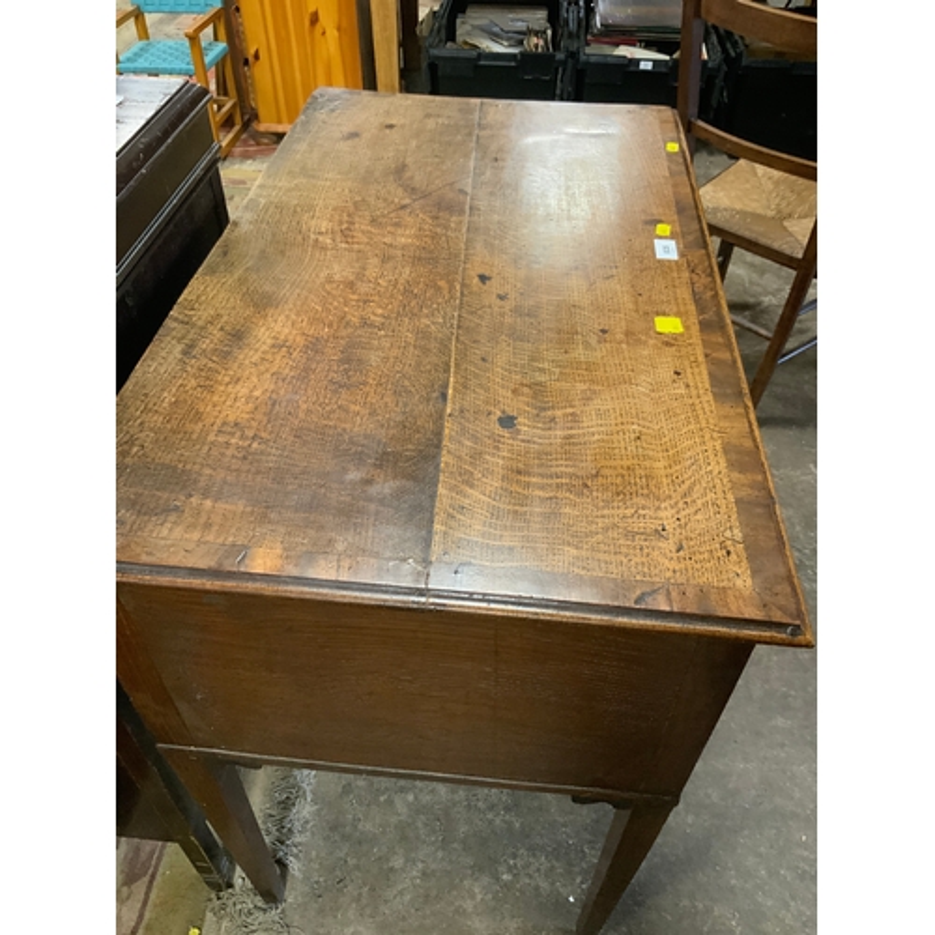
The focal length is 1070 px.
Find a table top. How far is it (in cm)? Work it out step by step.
Position in the image: (460, 382)
Edge pixels: (158, 343), (752, 421)
Apparent size = √((752 − 158)² + (421 − 343)²) = 599 px
Real size ≈ 52.5 cm
Distance = focal length × real size / apparent size = 1070 × 52.5 / 599 = 93.8 cm
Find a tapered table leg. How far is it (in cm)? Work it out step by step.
Position in the image: (230, 818)
Edge pixels: (186, 750), (281, 900)
Apparent size = √((281 − 186)² + (900 − 750)²) = 178 px
Real size ≈ 17.9 cm
Distance = focal length × real size / apparent size = 1070 × 17.9 / 178 = 107.6 cm
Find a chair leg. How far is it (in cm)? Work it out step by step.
Position in the image: (786, 318)
Edge pixels: (754, 404), (816, 225)
Apparent size = √((816 − 754)² + (404 − 225)²) = 189 px
Real size ≈ 28.2 cm
Distance = focal length × real size / apparent size = 1070 × 28.2 / 189 = 159.7 cm
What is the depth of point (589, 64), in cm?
226.0
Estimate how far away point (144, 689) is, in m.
0.948
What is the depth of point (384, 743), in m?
0.975
